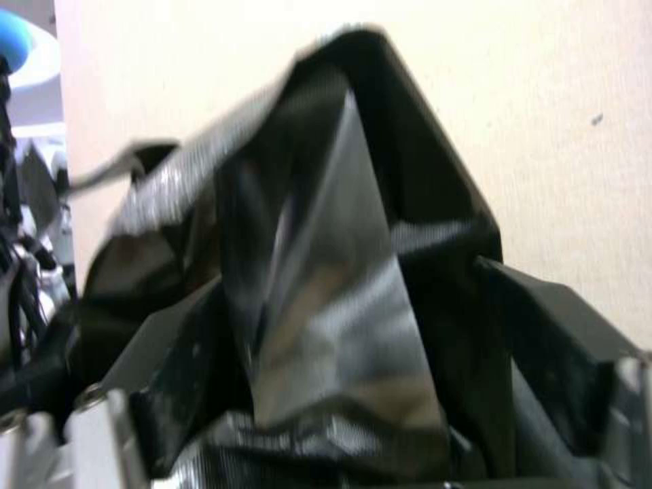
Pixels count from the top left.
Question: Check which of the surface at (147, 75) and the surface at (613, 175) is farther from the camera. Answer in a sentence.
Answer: The surface at (147, 75) is deeper.

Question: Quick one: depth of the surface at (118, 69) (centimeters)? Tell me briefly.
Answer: Somewhere near 48.0 cm.

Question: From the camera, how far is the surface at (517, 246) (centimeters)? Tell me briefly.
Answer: Approximately 21.6 cm.

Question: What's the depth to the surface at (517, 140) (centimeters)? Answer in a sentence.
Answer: I'd say 21.2 cm.

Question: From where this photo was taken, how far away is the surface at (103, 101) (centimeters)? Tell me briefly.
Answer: 50.4 cm.

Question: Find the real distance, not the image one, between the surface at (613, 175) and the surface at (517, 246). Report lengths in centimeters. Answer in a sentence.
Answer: I get 5.7 cm.

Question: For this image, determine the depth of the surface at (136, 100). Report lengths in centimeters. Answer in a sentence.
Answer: The surface at (136, 100) sits about 45.0 cm away.

